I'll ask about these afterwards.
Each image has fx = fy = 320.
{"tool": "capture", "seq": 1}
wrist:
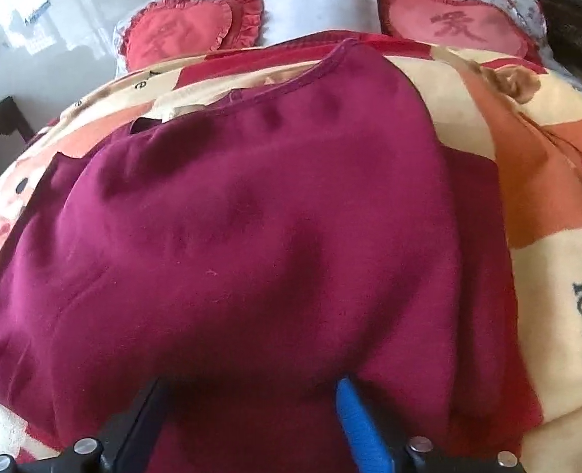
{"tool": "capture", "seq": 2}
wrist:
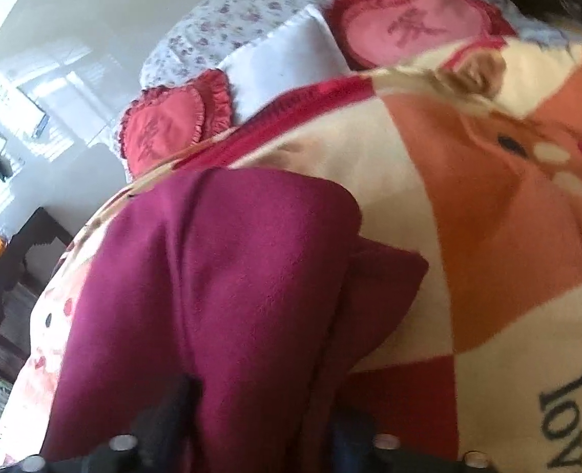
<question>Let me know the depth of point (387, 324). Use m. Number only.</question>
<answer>0.123</answer>
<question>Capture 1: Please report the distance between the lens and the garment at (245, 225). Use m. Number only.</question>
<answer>0.148</answer>
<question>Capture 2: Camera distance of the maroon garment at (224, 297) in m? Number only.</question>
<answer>0.113</answer>
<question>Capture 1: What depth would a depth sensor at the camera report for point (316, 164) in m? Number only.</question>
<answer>0.159</answer>
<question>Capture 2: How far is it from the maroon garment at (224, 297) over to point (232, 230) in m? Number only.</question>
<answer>0.031</answer>
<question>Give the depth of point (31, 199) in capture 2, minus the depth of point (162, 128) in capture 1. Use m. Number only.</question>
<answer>1.238</answer>
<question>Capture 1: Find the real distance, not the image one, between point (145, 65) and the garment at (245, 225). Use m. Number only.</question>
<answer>0.772</answer>
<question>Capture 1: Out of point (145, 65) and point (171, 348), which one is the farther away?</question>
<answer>point (145, 65)</answer>
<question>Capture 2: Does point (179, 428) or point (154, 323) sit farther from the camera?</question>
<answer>point (154, 323)</answer>
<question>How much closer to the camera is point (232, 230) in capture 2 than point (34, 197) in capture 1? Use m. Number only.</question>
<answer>0.105</answer>
